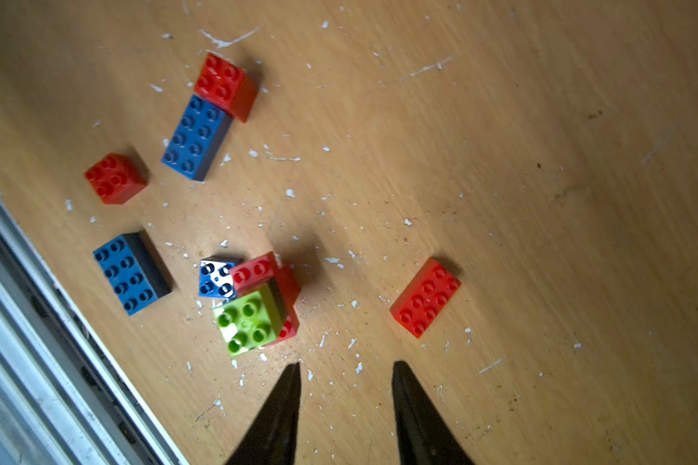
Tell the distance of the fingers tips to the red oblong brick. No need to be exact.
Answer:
Approximately 7 inches
